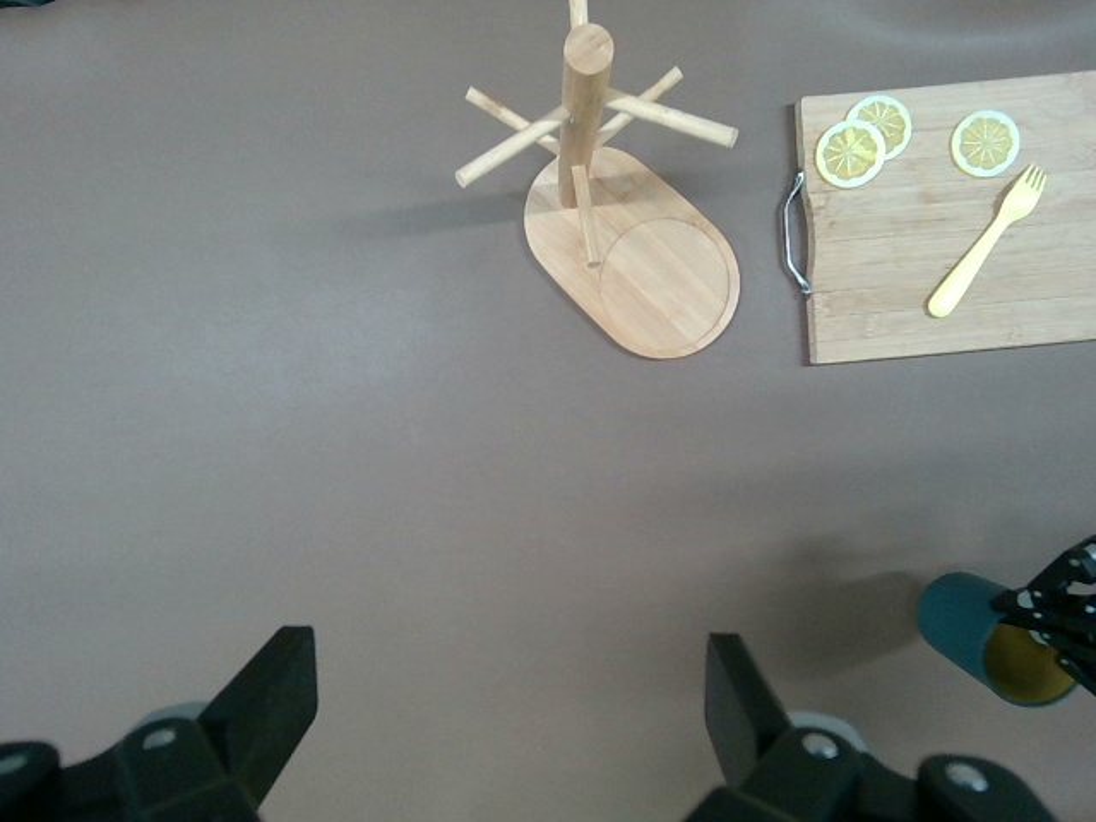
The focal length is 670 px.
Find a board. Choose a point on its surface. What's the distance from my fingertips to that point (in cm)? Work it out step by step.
Where the fingertips would meet: at (511, 669), depth ≈ 16.4 cm
Board: at (887, 238), depth ≈ 59.7 cm
Forward = object depth - fingertip depth = 59.7 - 16.4 = 43.3 cm
Right of the fingertips ≈ 31.3 cm
Down from the fingertips ≈ -22.5 cm
Total distance = sqrt(forward^2 + right^2 + down^2) = sqrt(43.3^2 + 31.3^2 + (-22.5)^2) = 58.0 cm
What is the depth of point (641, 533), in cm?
63.4
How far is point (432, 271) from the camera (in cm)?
61.4
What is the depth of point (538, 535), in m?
0.634
